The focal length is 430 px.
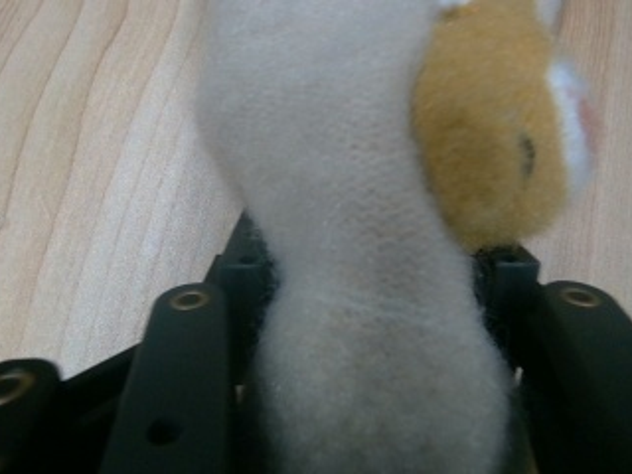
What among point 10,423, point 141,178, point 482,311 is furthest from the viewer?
point 141,178

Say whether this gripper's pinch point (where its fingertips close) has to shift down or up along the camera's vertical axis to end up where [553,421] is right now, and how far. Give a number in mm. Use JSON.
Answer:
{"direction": "down", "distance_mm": 18}

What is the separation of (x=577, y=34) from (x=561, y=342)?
10.8 centimetres

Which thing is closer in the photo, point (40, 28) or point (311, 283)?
point (311, 283)

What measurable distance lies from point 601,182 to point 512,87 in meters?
0.065

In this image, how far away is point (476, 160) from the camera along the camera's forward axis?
0.225 feet

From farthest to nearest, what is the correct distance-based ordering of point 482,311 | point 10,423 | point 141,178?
1. point 141,178
2. point 482,311
3. point 10,423

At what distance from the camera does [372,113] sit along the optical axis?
7.1cm

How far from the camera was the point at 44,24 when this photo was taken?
0.440 ft

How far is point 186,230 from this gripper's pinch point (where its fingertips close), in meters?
0.048

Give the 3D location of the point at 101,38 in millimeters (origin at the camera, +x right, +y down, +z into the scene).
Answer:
(-65, -61, 132)

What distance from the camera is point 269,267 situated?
0.082 meters

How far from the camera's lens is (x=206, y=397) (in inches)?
2.17

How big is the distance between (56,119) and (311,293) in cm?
10.0

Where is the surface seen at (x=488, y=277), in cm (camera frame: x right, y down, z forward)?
(3.1, 0.7, 7.5)

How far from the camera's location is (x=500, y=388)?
0.216 ft

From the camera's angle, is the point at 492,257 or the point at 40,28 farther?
the point at 40,28

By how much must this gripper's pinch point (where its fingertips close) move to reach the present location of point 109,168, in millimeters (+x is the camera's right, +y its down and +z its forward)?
(-70, -26, 7)

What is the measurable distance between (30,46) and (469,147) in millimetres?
136

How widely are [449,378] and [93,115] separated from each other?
0.387 ft

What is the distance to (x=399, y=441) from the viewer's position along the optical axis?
0.063 metres

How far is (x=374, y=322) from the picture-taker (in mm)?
68

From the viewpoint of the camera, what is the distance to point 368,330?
2.65 inches

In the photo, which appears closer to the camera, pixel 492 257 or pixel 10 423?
pixel 10 423

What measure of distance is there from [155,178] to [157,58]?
0.039 m

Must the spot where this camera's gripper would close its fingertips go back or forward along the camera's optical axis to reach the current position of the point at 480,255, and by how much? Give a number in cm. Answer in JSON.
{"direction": "back", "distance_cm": 3.8}

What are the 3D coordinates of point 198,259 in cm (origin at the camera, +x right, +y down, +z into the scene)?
(-3.0, 0.6, 11.2)
